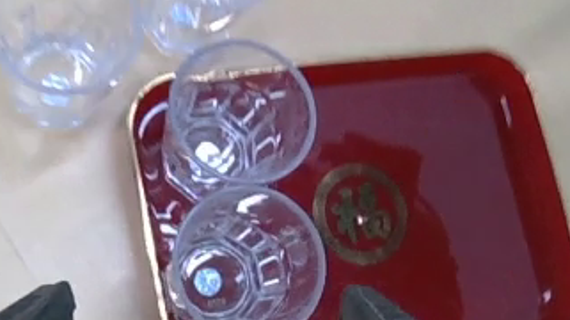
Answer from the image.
[request] Keeping the gold emblem fixed, does the gripper need to slide rightward to come in line with it? Yes or no?
[reply] yes
[request] is the red tray at (425, 182) left of your jaws? Yes or no?
[reply] no
